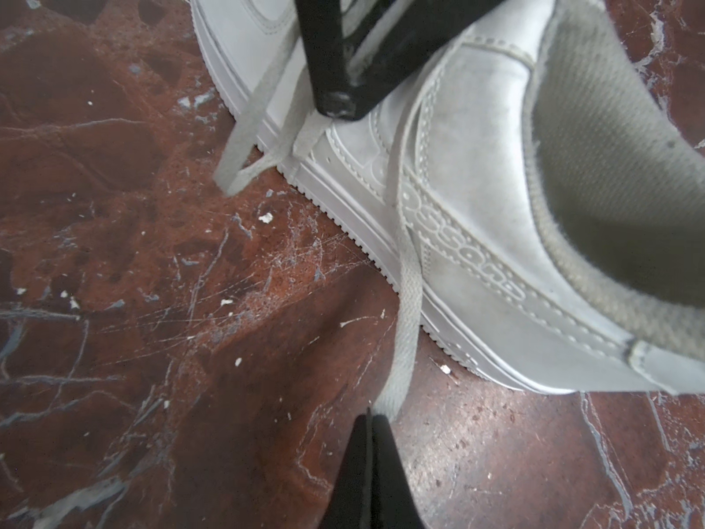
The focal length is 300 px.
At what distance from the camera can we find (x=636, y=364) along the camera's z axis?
0.067 metres

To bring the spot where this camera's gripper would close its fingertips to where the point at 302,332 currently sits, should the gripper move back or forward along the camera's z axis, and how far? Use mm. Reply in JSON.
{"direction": "forward", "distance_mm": 48}

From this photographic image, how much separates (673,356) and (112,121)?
0.228 metres

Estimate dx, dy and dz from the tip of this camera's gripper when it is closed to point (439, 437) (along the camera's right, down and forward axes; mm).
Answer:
(36, 26, 44)

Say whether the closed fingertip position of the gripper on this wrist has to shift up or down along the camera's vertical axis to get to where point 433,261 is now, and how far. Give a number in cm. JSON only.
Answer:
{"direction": "up", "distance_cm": 5.1}

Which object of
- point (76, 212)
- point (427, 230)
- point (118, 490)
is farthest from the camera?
point (76, 212)

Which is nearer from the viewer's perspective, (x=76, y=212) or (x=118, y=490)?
(x=118, y=490)

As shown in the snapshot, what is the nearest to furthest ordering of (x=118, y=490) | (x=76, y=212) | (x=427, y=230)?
(x=427, y=230) < (x=118, y=490) < (x=76, y=212)

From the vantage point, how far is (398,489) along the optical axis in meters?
0.064

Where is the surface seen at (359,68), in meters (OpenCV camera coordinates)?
(0.002, -0.051, 0.083)

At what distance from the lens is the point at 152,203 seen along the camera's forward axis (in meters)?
0.148

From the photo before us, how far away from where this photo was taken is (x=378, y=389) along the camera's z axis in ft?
0.459

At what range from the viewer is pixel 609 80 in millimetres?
81

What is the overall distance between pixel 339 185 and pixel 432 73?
0.055m

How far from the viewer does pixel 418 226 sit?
94 mm

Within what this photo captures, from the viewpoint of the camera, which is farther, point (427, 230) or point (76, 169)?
point (76, 169)

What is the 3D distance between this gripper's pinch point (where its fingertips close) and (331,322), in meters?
0.058

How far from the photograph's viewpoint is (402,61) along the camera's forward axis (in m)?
0.078

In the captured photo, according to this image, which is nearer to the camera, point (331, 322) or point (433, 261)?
point (433, 261)

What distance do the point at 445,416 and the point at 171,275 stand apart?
5.60 inches

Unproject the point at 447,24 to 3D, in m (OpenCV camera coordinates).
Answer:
(0.023, -0.053, 0.069)

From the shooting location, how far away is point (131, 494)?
0.398 feet

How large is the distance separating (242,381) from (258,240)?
6.1 centimetres

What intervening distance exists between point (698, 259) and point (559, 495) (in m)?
0.121

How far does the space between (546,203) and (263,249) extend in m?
0.121

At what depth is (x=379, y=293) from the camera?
15.0cm

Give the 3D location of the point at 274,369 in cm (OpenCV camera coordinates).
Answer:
(-3.5, 4.4, 13.7)
